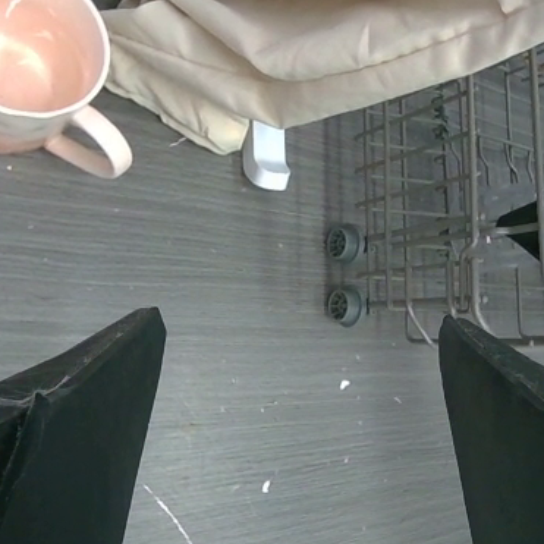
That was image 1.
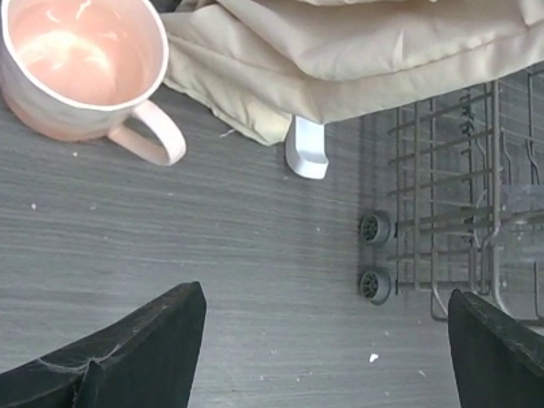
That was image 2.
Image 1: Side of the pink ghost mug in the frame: left.
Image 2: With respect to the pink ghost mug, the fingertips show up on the right side of the frame.
